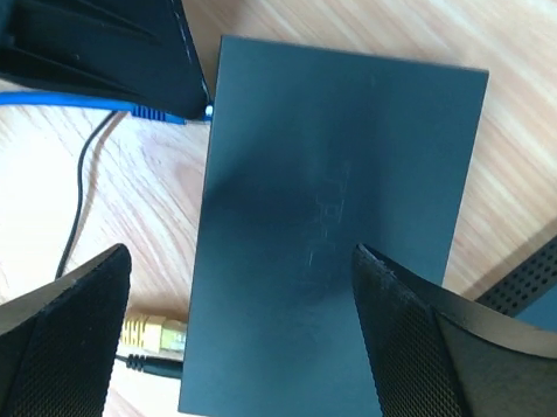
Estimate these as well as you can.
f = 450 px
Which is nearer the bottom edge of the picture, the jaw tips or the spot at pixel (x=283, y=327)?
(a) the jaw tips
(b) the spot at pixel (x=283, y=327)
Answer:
(b)
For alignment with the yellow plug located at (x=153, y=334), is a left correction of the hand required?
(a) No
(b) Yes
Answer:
(b)
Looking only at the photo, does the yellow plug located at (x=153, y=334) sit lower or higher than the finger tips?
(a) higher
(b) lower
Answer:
(b)
